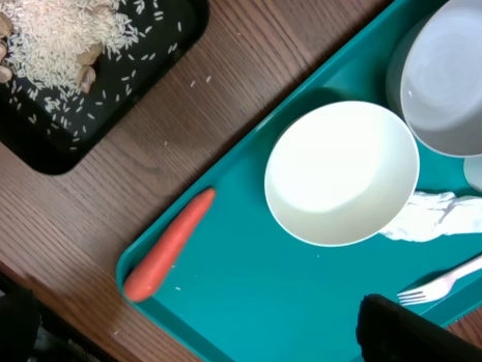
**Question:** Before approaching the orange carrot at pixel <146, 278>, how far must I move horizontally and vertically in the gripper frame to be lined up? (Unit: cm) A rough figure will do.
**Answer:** left 5 centimeters; down 14 centimeters

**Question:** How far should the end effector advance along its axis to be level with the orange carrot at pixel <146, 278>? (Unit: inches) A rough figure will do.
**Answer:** approx. 7 inches

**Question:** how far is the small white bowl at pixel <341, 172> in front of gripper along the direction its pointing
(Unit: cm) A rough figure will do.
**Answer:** approx. 21 centimeters

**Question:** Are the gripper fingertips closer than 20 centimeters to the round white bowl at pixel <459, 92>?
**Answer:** no

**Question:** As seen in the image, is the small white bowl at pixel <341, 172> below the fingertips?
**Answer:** no

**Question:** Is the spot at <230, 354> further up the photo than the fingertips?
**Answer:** no

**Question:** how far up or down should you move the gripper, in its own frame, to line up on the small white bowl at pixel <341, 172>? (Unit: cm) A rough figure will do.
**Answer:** down 5 centimeters

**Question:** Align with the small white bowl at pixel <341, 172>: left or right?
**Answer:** right

